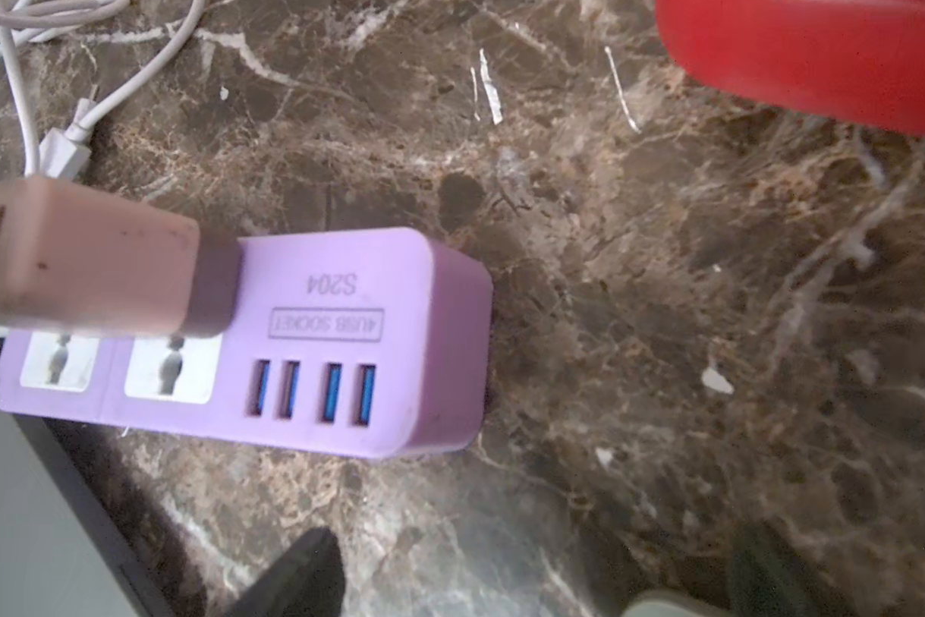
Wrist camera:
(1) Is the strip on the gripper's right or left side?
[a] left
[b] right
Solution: a
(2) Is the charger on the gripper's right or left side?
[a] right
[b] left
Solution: b
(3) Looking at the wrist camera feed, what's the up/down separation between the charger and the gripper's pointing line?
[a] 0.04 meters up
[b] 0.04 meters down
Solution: a
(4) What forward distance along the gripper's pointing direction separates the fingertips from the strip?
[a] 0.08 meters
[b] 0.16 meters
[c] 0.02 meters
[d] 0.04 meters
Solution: d
